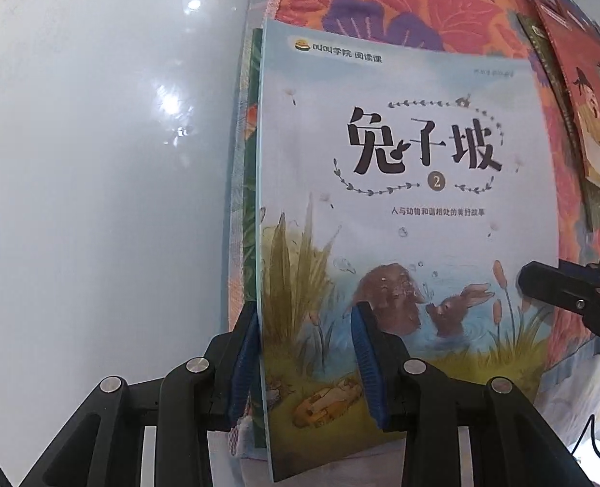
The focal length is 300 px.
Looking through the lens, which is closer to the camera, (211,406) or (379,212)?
(211,406)

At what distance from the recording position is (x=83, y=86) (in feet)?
0.426

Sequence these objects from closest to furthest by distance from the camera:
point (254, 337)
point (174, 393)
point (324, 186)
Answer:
point (174, 393)
point (254, 337)
point (324, 186)

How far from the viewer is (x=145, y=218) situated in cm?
13.4

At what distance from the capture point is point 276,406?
4.54 inches

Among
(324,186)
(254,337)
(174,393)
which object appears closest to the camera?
(174,393)

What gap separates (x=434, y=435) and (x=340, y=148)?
11.8 centimetres

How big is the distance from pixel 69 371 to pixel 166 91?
0.567 feet

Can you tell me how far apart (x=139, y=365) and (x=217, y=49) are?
7.06 inches

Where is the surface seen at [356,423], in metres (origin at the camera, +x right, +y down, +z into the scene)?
(0.027, 0.087, 0.123)

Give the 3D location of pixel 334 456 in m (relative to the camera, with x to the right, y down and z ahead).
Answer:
(0.016, 0.106, 0.118)

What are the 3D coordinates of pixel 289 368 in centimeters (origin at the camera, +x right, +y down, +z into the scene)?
(-0.5, 5.4, 12.0)

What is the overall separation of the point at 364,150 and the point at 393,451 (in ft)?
0.569

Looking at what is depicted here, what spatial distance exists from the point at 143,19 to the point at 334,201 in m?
0.177

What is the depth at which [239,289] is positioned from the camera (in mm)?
132

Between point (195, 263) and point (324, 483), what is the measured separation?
6.03 inches

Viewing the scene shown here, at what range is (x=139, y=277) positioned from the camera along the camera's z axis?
0.436ft

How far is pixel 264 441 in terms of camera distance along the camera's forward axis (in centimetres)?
12.5

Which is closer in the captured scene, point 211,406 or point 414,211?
point 211,406

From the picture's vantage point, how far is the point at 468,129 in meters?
0.136

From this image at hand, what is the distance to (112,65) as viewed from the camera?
13.2 centimetres

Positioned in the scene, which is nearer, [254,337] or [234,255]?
[254,337]

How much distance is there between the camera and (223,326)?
5.38 inches
